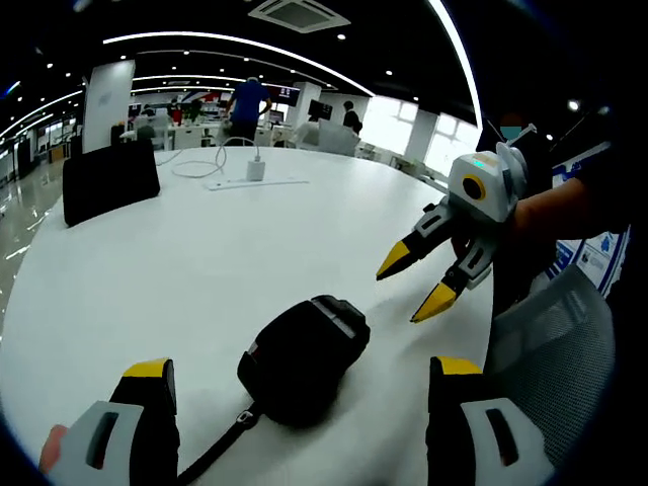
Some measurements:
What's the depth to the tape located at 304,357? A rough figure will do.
10 cm.
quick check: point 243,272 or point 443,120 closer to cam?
Point 243,272.
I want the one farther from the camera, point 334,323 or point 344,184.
Point 344,184.
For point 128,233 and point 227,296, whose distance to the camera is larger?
Point 128,233.
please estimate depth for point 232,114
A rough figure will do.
249 cm.
